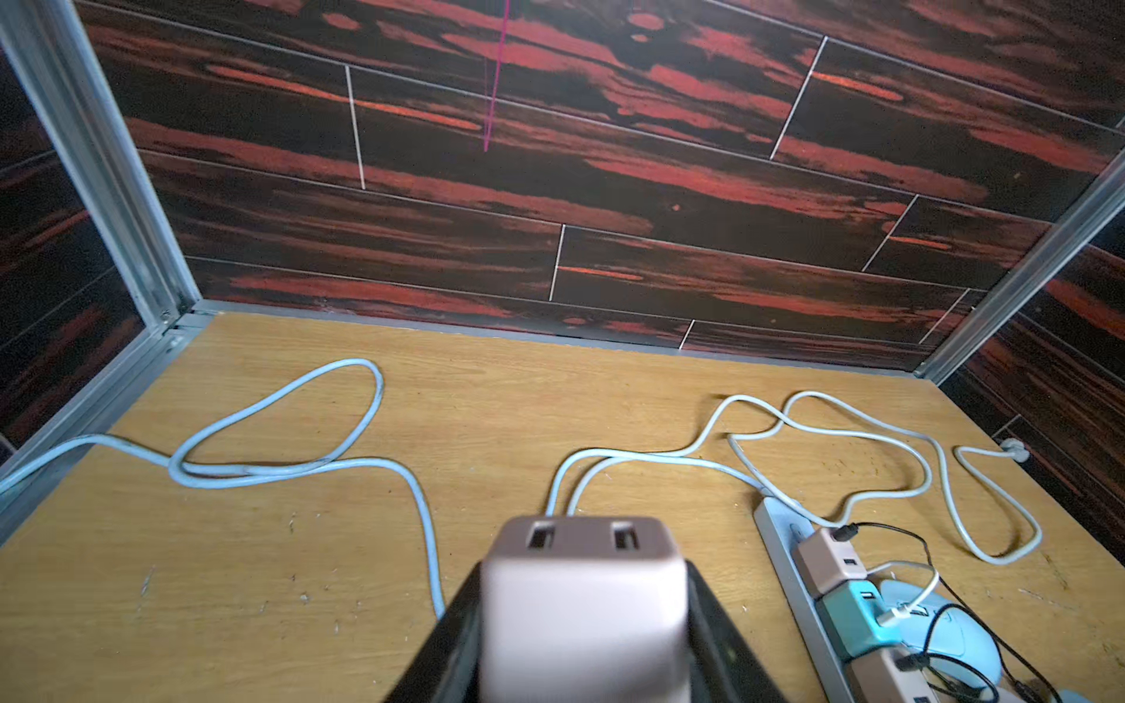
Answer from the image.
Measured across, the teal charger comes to two inches.
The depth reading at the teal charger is twelve inches.
